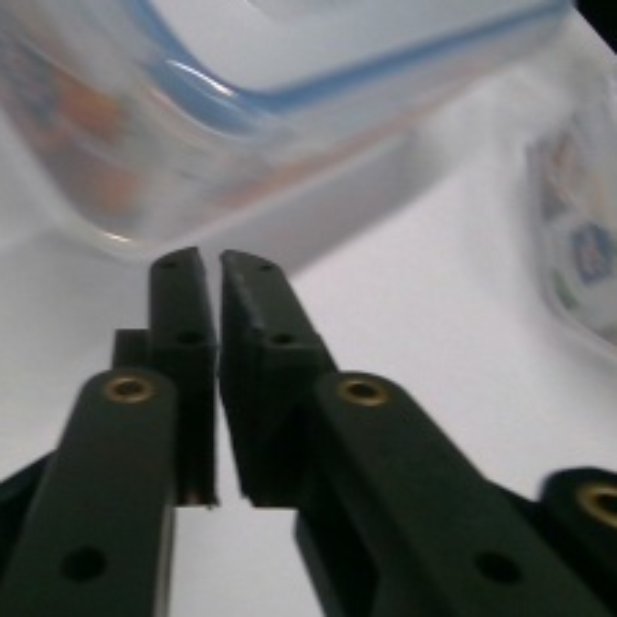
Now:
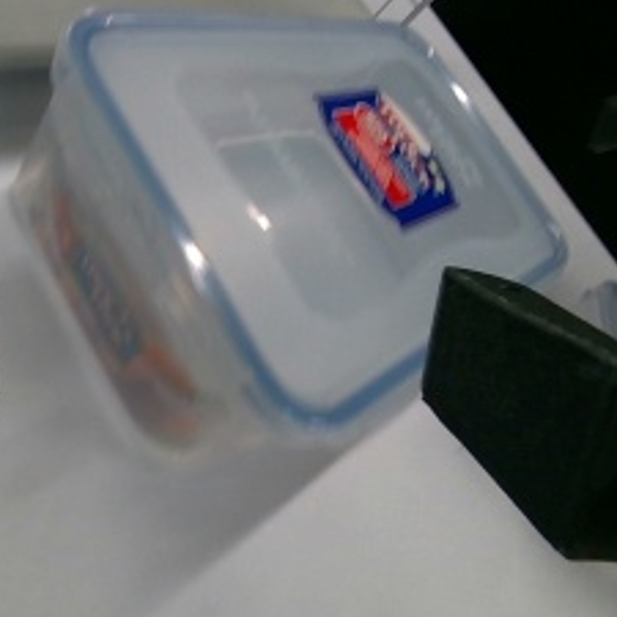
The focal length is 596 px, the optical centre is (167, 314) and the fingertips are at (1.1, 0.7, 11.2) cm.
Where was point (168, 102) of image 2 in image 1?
out of view
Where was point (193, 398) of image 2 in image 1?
[117, 134]
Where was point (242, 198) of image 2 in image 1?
out of view
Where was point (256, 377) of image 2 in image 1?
[155, 40]
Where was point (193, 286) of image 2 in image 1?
out of view
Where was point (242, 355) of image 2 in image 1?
[137, 18]
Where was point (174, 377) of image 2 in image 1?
[92, 116]
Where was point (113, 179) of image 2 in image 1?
out of view
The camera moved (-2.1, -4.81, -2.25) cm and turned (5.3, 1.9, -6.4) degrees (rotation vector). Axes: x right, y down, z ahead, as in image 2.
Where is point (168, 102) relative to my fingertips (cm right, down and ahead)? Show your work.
Match in image 1: out of view, so can't triangulate
Depth by eye ≈ 15.0 cm
Right of the camera = (x − centre x) × depth ÷ focal length = (168 − 167) × 15.0 ÷ 596 = 0.0 cm
Down from the camera = (y − centre y) × depth ÷ focal length = (102 − 314) × 15.0 ÷ 596 = -5.3 cm
Offset = (right, down, depth) − fingertips = (0.0, -5.3, 15.0) − (1.1, 0.7, 11.2) = (-1.1, -6.0, 3.8) cm
Between the fingers? no
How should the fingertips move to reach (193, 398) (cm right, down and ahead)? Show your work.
Match in image 1: (117, 134)
Lens distortion: small
With the camera's turn undone = (117, 134) rotated by (-5.3, -1.9, 6.4) degrees = (115, 187)
Disparity in y = 187 − 398 = -211 px
Pixels from centre = 187 − 314 = -127 px
Depth = (focal length × move down − pixels from centre × move ahead) ÷ disparity = (596 × (-4.81) − (-127) × (-2.25)) ÷ (-211) = (-2866.76 − 285.75) ÷ (-211) = -3152.51 ÷ (-211) = 14.9 cm
Right of the camera = (x − centre x) × depth ÷ focal length = (193 − 167) × 14.9 ÷ 596 = 0.7 cm
Down from the camera = (y − centre y) × depth ÷ focal length = (398 − 314) × 14.9 ÷ 596 = 2.1 cm
Offset = (right, down, depth) − fingertips = (0.7, 2.1, 14.9) − (1.1, 0.7, 11.2) = (-0.4, 1.4, 3.7) cm
Between the fingers? no
